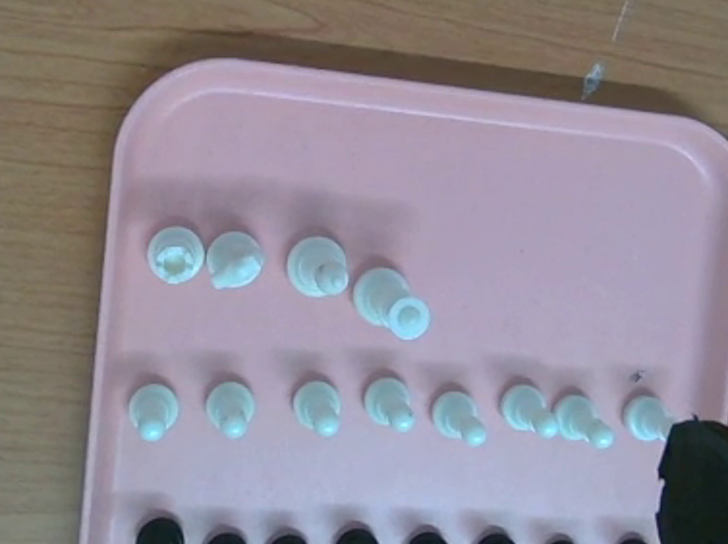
Query: how far is the pink tray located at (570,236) off the gripper centerline, left or right? Round it.
Result: 4 inches right.
Query: In the approach direction, what's the distance between the fingertips and the pink tray? Round it.
Result: Approximately 6 inches.
